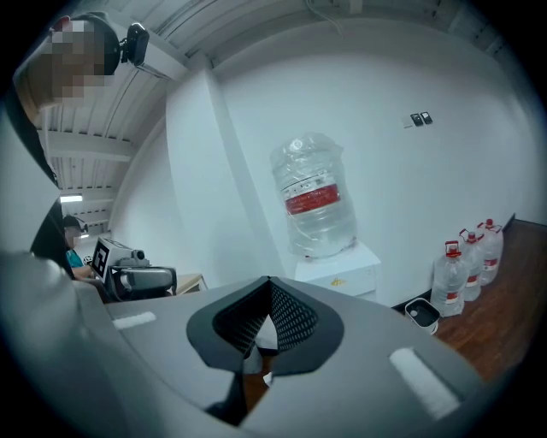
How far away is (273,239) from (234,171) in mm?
504

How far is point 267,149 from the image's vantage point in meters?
0.829

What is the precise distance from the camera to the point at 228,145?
712 millimetres

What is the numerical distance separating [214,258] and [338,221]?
2.459 ft

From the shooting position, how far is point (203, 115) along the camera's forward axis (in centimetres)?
68.0

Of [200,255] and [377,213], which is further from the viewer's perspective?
[200,255]

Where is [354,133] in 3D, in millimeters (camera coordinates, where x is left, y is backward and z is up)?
(-515, -660, 524)

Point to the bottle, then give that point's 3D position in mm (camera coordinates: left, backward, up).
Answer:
(314, 198), at (-134, -403, 56)

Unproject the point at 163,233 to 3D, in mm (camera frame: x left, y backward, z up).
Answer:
(1244, -1203, -200)

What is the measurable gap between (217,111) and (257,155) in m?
0.425

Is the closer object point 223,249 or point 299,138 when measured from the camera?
point 299,138

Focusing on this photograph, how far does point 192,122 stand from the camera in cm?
71.0

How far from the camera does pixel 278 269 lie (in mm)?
806

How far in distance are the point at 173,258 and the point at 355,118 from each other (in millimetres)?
2094

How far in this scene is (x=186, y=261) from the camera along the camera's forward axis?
116.4cm

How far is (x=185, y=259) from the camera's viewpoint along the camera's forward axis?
3.828 feet

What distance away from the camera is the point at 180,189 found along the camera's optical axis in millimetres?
790

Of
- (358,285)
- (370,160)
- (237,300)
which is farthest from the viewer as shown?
(370,160)
